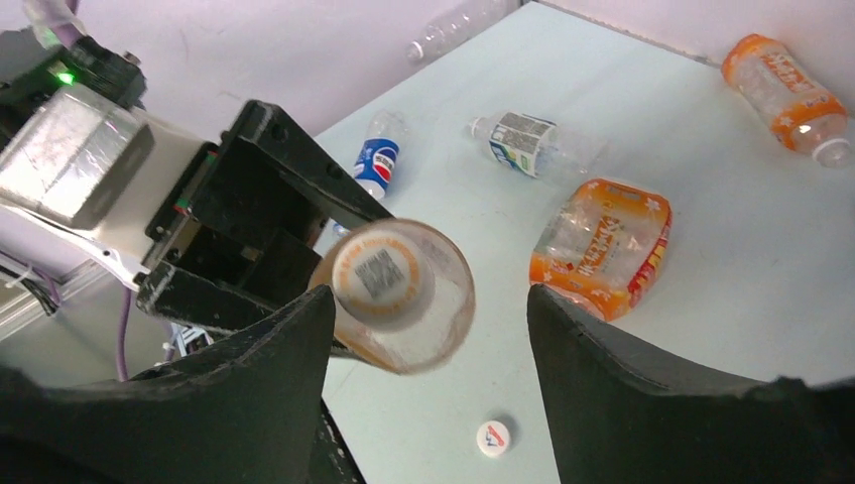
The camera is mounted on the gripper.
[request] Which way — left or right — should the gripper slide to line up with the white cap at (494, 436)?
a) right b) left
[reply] a
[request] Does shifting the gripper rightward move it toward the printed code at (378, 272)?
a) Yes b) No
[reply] b
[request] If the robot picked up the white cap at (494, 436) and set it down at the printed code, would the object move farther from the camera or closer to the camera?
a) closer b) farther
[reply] a
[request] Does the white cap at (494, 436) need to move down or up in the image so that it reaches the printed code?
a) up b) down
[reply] a
